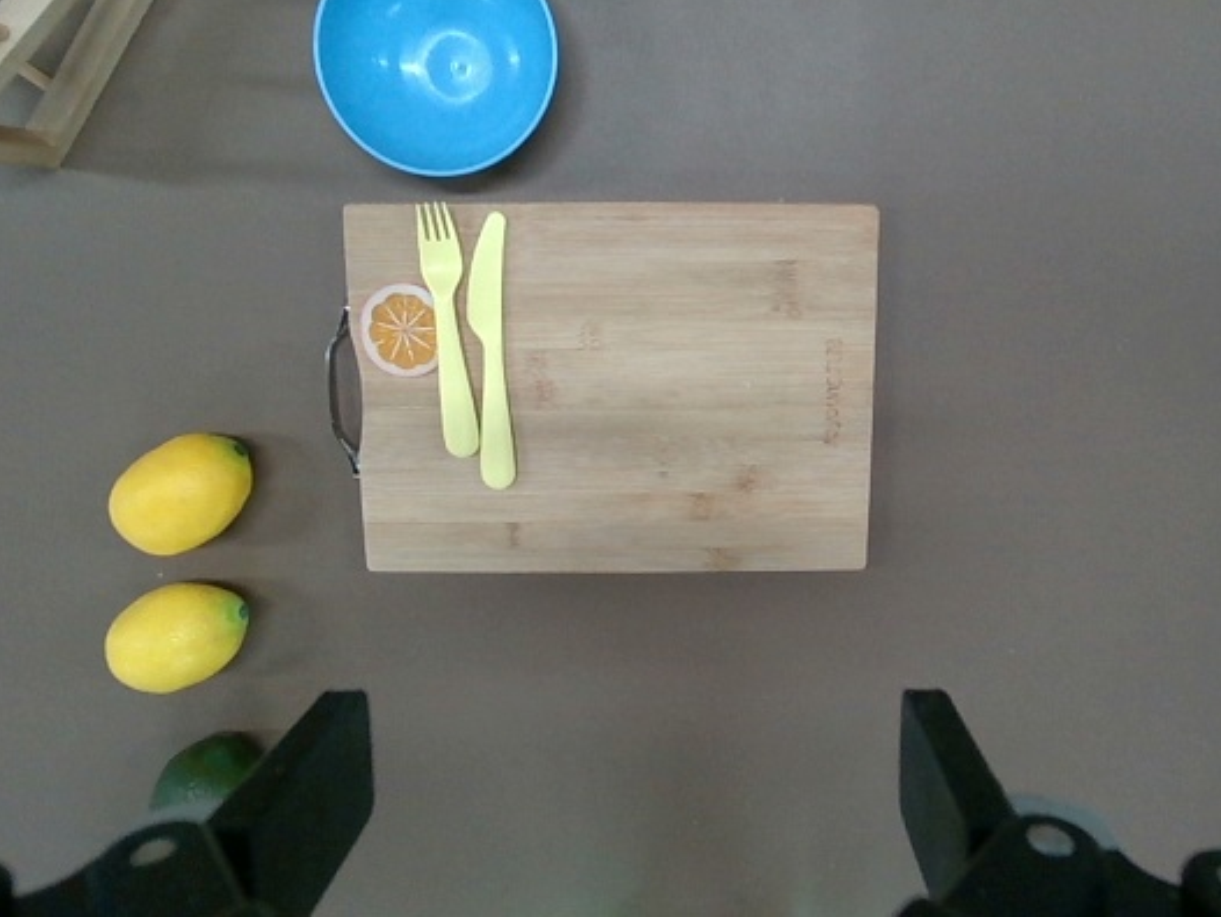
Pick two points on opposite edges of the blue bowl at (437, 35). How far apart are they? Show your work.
Actual size ≈ 13.3 cm
Edge pixels: (314, 49), (555, 49)
Size in the image = 555 − 314 = 241 px
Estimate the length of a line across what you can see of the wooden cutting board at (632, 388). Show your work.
Actual size ≈ 32.1 cm
Edge pixels: (360, 388), (871, 388)
Size in the image = 871 − 360 = 511 px
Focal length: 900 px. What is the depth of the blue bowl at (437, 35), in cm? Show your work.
Distance from the camera = focal length × actual size ÷ size in the image = 900 × 13.3 ÷ 241 = 49.7 cm
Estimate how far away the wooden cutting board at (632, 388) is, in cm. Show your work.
Distance from the camera = focal length × actual size ÷ size in the image = 900 × 32.1 ÷ 511 = 56.5 cm
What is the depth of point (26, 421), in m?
0.572
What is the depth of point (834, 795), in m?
0.630
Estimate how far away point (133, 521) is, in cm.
53.0
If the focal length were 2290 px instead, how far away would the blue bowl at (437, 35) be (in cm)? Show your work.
Distance from the camera = focal length × actual size ÷ size in the image = 2290 × 13.3 ÷ 241 = 126.4 cm
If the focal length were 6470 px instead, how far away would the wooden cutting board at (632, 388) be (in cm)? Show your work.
Distance from the camera = focal length × actual size ÷ size in the image = 6470 × 32.1 ÷ 511 = 406.4 cm
